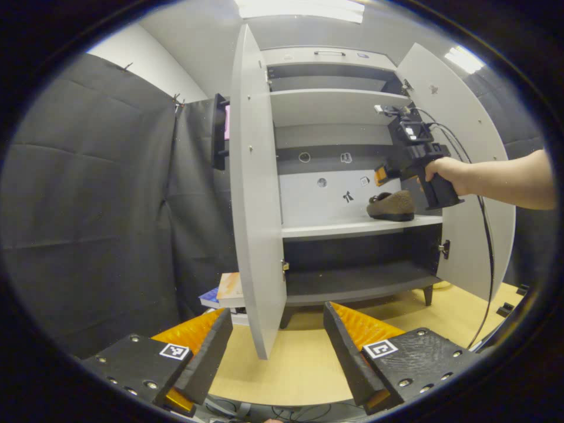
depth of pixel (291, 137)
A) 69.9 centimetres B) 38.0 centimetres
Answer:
A
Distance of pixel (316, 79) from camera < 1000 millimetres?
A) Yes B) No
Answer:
A
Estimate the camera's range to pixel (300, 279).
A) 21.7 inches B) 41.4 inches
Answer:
A
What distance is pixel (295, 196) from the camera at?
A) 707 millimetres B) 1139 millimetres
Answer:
A
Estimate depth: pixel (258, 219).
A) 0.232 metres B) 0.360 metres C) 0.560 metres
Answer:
A
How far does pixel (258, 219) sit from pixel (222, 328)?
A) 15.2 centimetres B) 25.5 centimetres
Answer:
A
